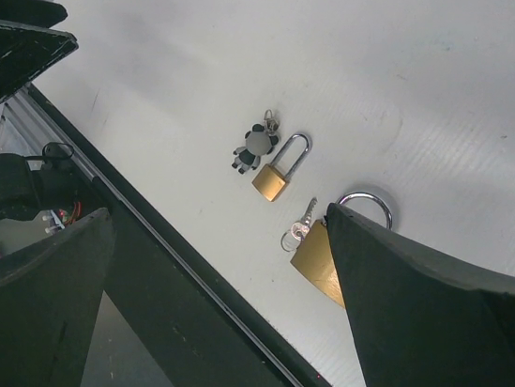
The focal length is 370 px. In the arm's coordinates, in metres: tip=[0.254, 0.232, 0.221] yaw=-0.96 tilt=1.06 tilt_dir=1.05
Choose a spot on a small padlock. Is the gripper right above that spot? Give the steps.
Small padlock: pixel (269, 182)
Where the gripper would land: (366, 194)
Error right in the image ≈ -0.092 m
Error up in the image ≈ 0.010 m
Image right, in the arm's axes = (cos(yaw), sin(yaw)) = (cos(-0.96), sin(-0.96)) = (0.574, -0.819)
Image up, in the arm's axes = (-sin(yaw), cos(yaw)) = (0.819, 0.574)
Move = error right · image right + error up · image up = -0.092 · (0.574, -0.819) + 0.010 · (0.819, 0.574) = (-0.045, 0.081) m
Target = tip + move = (0.254, 0.232) + (-0.045, 0.081) = (0.209, 0.313) m
Distance to move = √((-0.045)² + 0.081²) = 0.093 m
Lined up (within 0.02 m)? 0.093 ≥ 0.02, so no
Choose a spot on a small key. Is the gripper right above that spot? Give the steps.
Small key: pixel (298, 230)
Where the gripper would land: (366, 194)
Error right in the image ≈ -0.066 m
Error up in the image ≈ -0.037 m
Image right, in the arm's axes = (cos(yaw), sin(yaw)) = (cos(-0.96), sin(-0.96)) = (0.574, -0.819)
Image up, in the arm's axes = (-sin(yaw), cos(yaw)) = (0.819, 0.574)
Move = error right · image right + error up · image up = -0.066 · (0.574, -0.819) + (-0.037) · (0.819, 0.574) = (-0.068, 0.033) m
Target = tip + move = (0.254, 0.232) + (-0.068, 0.033) = (0.186, 0.265) m
Distance to move = √((-0.068)² + 0.033²) = 0.076 m
Lined up (within 0.02 m)? 0.076 ≥ 0.02, so no
